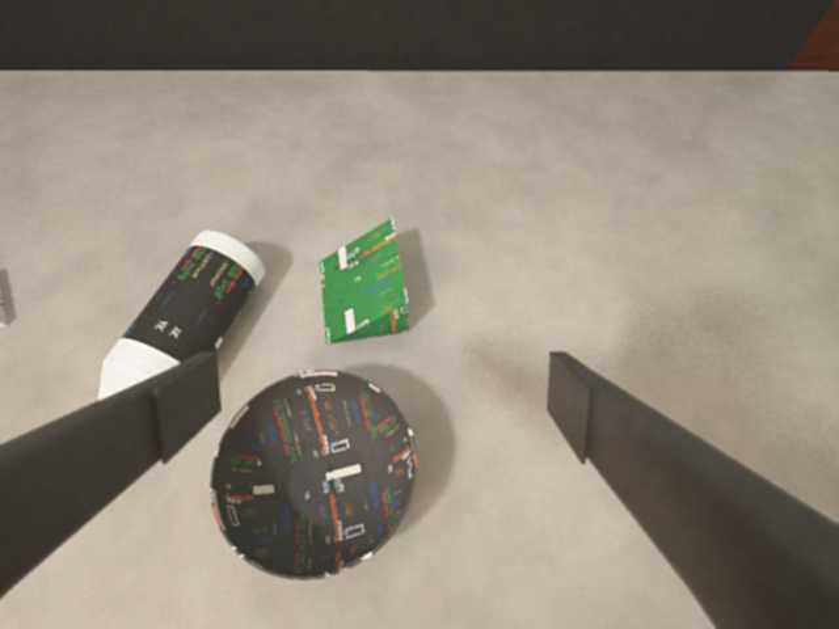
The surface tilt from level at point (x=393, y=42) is 90 degrees.
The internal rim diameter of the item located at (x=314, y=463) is 120 millimeters.
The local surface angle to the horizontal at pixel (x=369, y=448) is 36 degrees.
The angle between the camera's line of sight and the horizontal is 60 degrees.
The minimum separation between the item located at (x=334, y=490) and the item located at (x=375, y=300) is 58 millimeters.
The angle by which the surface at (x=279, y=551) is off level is 54 degrees.
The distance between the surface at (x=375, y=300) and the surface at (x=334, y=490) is 142 millimeters.
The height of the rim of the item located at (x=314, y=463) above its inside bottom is 54 millimeters.
